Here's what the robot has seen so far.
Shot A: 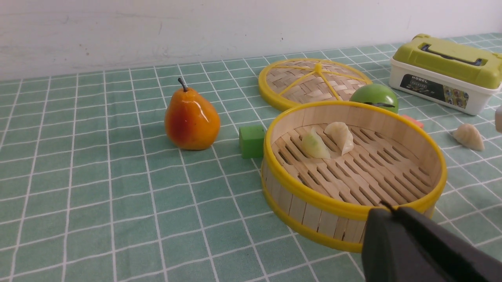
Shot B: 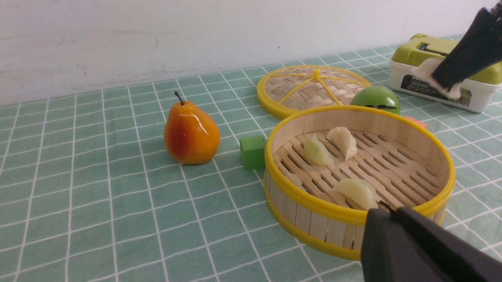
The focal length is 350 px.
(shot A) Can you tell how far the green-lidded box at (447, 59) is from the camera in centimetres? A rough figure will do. 61 cm
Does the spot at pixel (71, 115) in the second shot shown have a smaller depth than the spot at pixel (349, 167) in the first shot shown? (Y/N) N
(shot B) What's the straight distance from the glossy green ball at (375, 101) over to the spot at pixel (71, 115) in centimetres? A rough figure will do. 52 cm
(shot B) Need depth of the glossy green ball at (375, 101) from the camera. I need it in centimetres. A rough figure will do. 53 cm
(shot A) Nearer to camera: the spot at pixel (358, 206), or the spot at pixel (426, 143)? the spot at pixel (358, 206)
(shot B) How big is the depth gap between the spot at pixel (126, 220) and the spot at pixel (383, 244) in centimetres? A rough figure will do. 33 cm
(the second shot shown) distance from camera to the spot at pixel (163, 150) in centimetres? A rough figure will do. 54 cm
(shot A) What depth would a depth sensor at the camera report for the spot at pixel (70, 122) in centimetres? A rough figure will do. 56 cm
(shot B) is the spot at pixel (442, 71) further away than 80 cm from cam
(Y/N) N
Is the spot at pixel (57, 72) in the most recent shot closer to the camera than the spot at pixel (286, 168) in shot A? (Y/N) N
